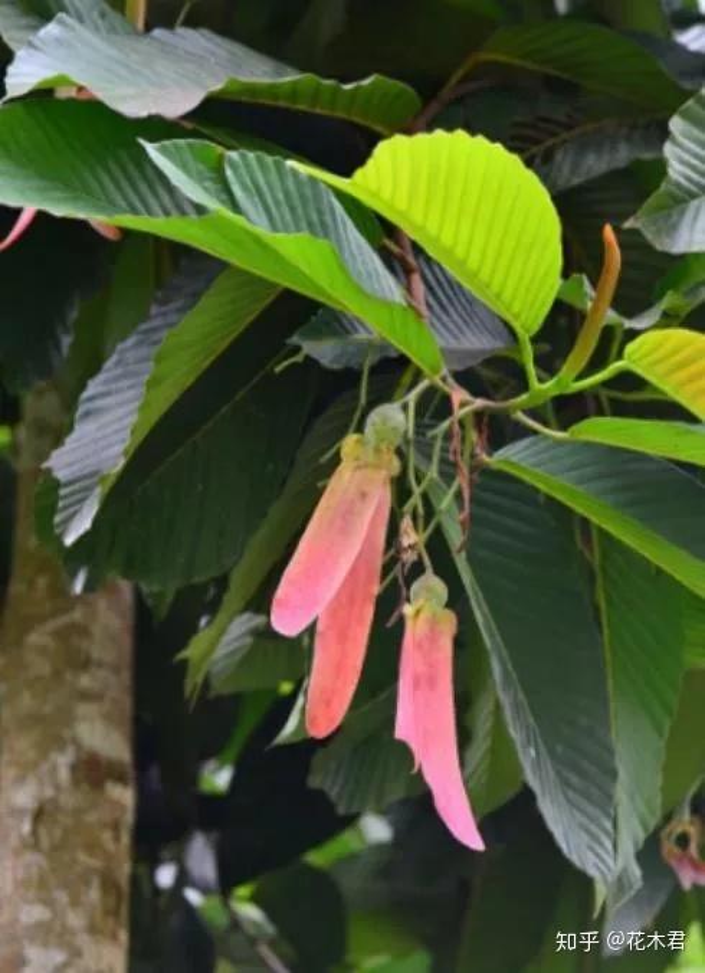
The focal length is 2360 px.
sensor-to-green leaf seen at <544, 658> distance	1.25 m.
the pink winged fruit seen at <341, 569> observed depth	1.05 m.
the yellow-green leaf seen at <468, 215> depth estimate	1.03 m.
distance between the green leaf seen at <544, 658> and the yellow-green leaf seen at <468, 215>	0.31 m.
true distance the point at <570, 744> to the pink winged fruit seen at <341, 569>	0.24 m.
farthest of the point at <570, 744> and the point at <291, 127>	The point at <291, 127>.
